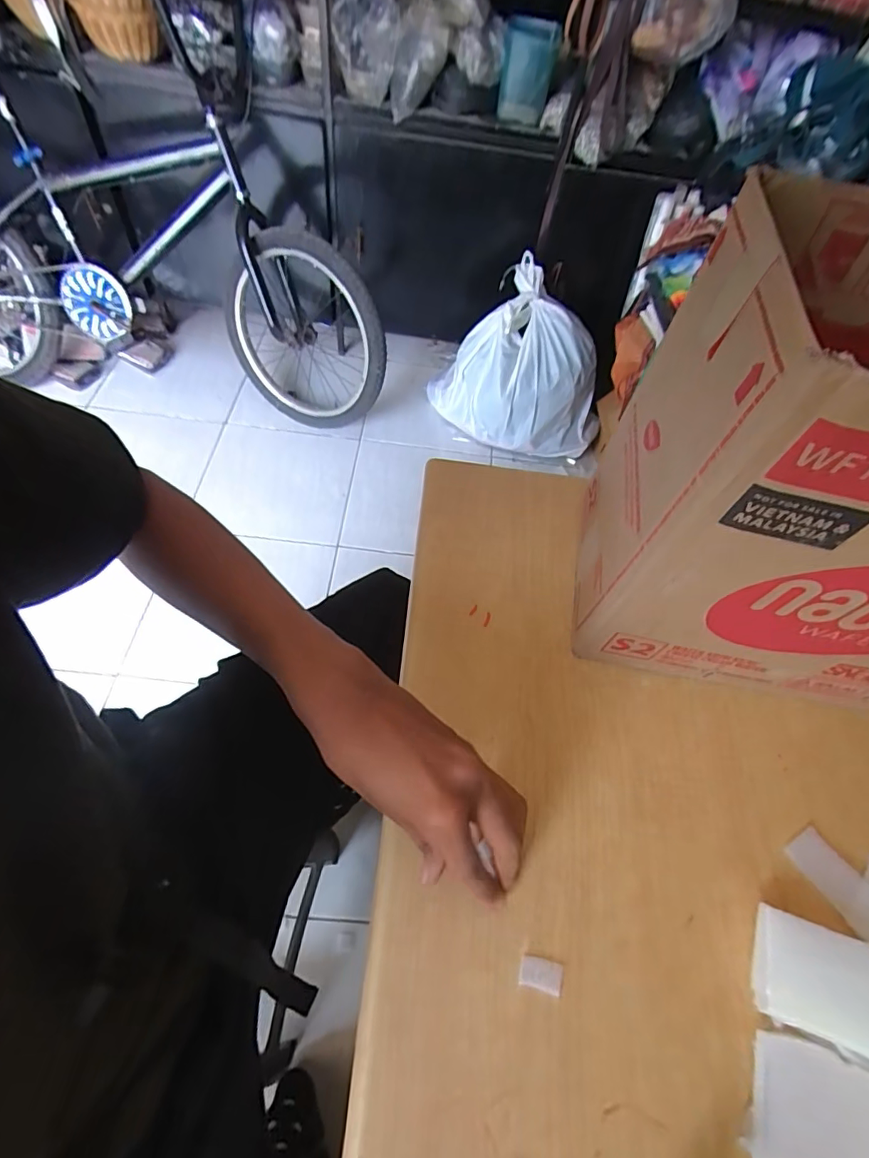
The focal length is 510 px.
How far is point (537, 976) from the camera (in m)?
0.282
